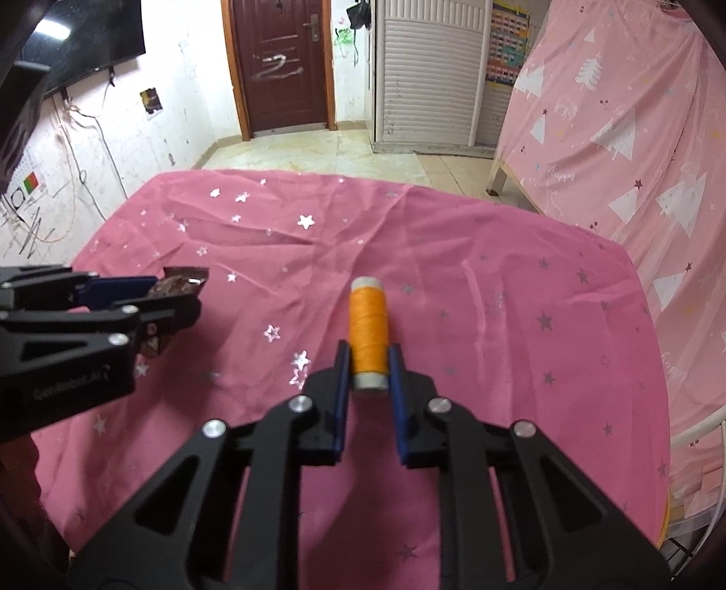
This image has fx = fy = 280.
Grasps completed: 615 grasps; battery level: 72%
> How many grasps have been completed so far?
615 grasps have been completed so far.
> between the point at (x=320, y=483) and the point at (x=209, y=152) which is further from camera
Answer in a sentence.
The point at (x=209, y=152) is farther.
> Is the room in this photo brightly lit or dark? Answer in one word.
Bright
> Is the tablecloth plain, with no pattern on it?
No, it has stars on it.
> Quick one: depth of the point at (x=413, y=214)? Answer in a sentence.
It's 20 cm away.
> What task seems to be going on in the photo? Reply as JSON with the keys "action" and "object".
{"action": "gripping", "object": "spool of orange thread"}
> ok so the dark brown door at (x=285, y=63) and the point at (x=419, y=464), which one is further away from the camera in this shot
Tell me briefly.
Probably the dark brown door at (x=285, y=63).
